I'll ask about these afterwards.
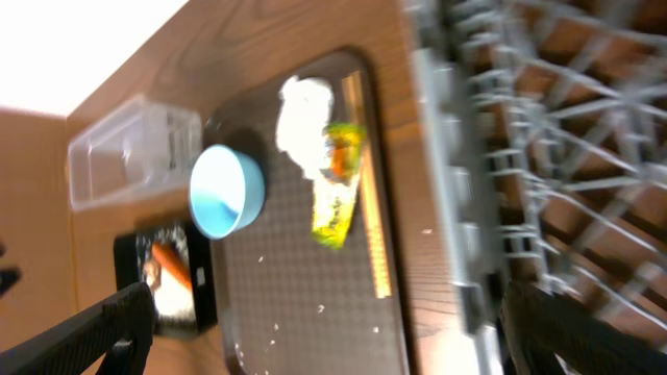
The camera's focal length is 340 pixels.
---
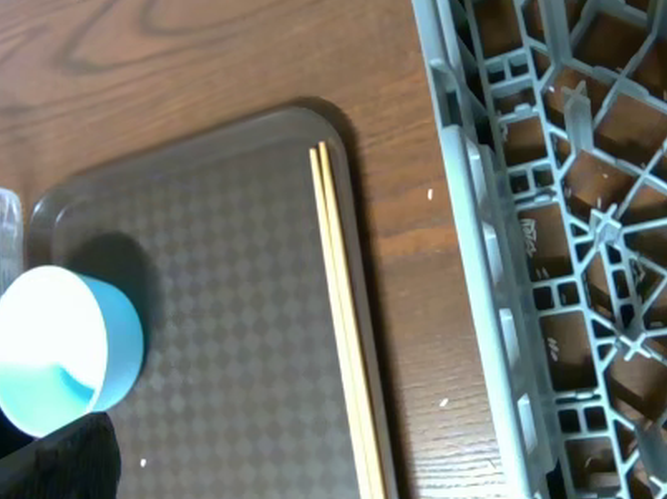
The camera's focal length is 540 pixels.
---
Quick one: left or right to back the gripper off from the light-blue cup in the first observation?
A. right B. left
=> A
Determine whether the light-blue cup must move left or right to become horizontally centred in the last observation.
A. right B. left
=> A
